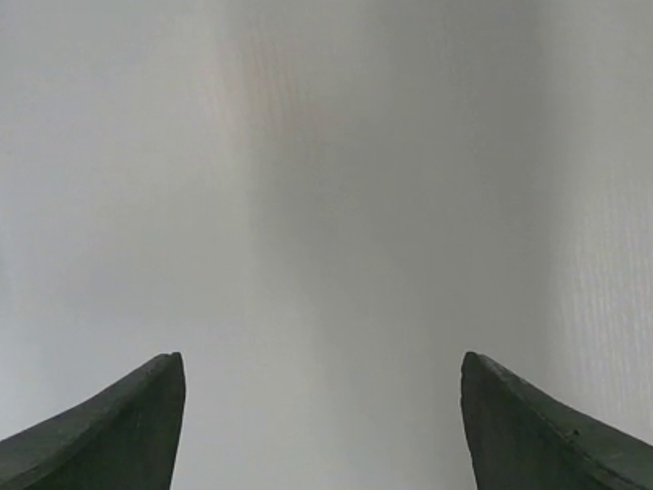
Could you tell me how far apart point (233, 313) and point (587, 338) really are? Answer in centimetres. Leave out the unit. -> 16.6
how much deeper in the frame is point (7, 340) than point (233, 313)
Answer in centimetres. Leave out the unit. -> 8.3
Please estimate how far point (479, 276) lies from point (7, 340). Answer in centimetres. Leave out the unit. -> 31.0
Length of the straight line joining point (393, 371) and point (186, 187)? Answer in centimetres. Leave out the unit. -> 13.6
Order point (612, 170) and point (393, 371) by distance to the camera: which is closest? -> point (612, 170)
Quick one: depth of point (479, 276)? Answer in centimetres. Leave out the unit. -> 25.4
